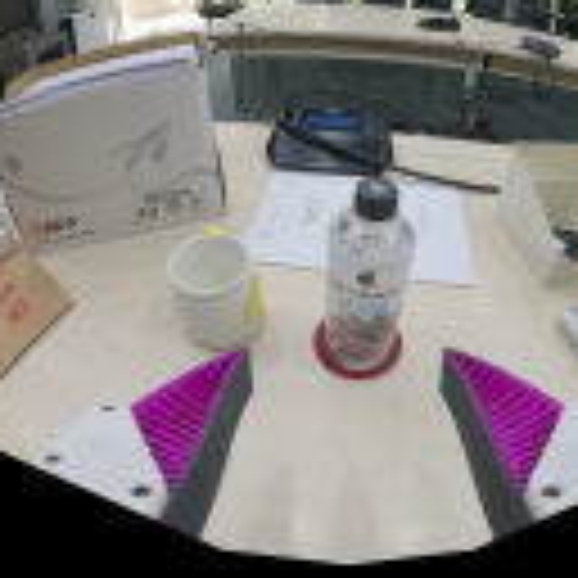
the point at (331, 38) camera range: 55.7in
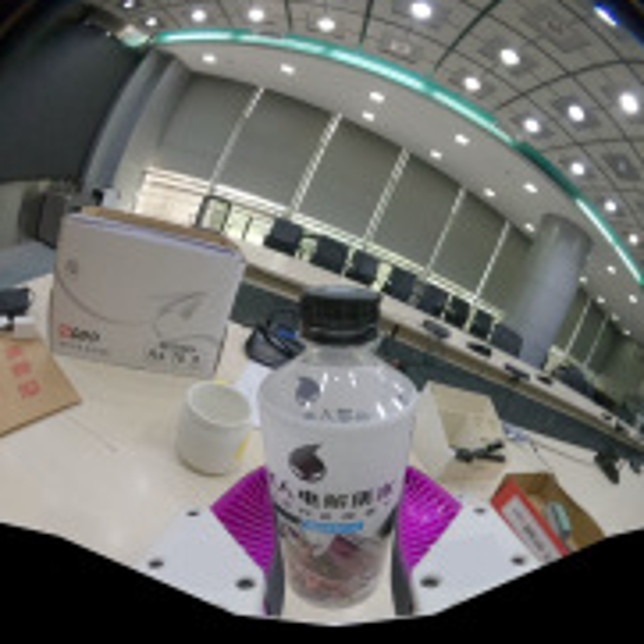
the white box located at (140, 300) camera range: 16.0in
